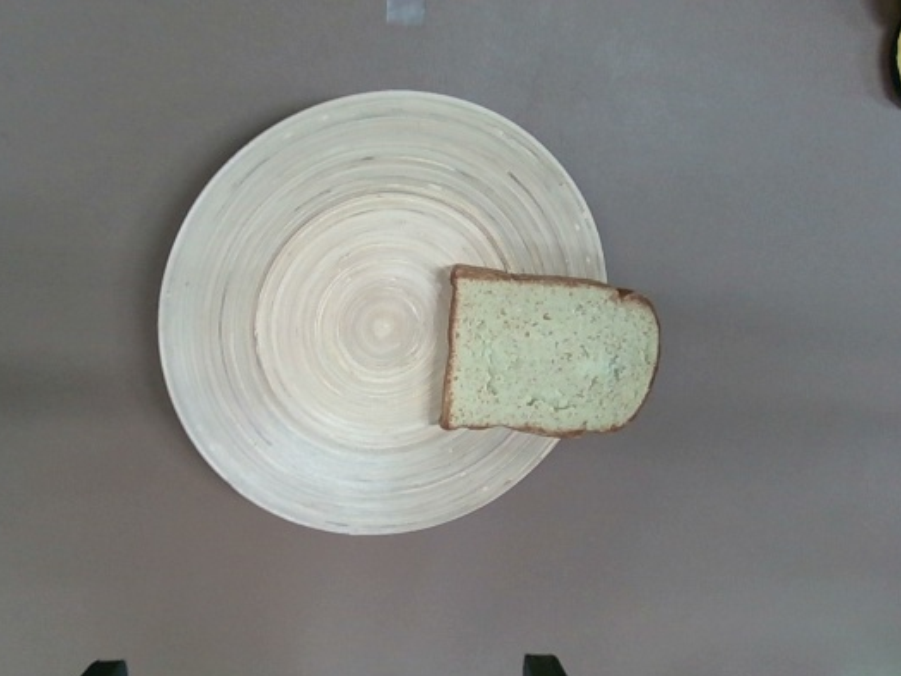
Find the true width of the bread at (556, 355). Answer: About 141 millimetres
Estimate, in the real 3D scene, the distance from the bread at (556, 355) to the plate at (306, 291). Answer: About 175 millimetres
